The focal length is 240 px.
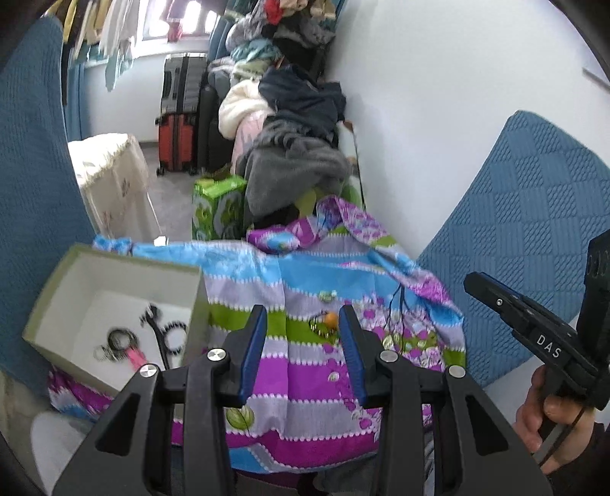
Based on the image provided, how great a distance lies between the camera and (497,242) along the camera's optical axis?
1.076 feet

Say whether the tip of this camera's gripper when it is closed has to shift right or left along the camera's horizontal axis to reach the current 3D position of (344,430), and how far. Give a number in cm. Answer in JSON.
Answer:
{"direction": "right", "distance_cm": 6.0}

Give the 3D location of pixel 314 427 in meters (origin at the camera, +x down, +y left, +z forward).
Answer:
(0.236, -0.017, 0.250)

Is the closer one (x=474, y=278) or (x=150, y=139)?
(x=474, y=278)

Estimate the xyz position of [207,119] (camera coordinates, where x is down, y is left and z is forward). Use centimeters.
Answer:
(-79.0, 56.9, 115.9)

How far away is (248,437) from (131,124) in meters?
2.416

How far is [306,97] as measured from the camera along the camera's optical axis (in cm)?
81.9

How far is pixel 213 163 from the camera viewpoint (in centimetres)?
137.1

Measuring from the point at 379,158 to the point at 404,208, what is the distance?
23.7 cm

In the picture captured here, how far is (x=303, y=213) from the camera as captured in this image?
0.728 meters

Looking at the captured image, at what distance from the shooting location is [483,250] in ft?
1.168

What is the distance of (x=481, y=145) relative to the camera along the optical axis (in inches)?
15.25

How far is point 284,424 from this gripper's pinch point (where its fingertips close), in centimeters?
20.6

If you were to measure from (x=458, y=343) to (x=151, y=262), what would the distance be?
0.543m

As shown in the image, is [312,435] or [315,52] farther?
[315,52]

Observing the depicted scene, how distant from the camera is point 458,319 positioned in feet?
1.284

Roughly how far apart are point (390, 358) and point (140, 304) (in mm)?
386

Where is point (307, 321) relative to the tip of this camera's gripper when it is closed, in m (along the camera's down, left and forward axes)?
(0.081, -0.008, 0.251)

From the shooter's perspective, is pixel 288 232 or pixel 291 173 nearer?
pixel 291 173

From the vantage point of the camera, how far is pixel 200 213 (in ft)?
2.504

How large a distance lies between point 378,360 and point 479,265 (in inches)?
16.86

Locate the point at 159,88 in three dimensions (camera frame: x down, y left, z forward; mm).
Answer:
(-1401, 1221, 1362)

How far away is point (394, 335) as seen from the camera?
0.405 m

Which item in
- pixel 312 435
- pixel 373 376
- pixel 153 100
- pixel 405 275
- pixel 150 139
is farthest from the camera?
pixel 150 139

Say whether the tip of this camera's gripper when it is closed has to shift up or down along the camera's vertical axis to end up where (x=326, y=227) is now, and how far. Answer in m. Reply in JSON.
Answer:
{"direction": "up", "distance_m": 0.107}

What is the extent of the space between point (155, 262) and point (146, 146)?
7.025 feet

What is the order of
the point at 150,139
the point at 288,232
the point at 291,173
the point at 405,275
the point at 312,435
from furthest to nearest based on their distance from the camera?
the point at 150,139, the point at 288,232, the point at 291,173, the point at 405,275, the point at 312,435
